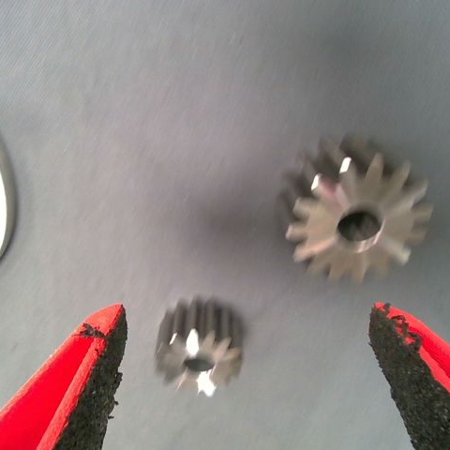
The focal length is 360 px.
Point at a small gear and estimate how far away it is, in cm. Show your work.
Position in the image: (199, 346)
Endpoints: (193, 388), (208, 300)
Size in pixels = √((208 - 193)² + (388 - 300)²) = 89 px
True size ≈ 4.6 cm
Depth = focal length × true size / size in pixels = 360 × 4.6 / 89 = 18.6 cm
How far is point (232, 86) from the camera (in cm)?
13.2
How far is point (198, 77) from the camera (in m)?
0.130
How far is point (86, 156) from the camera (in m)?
0.140
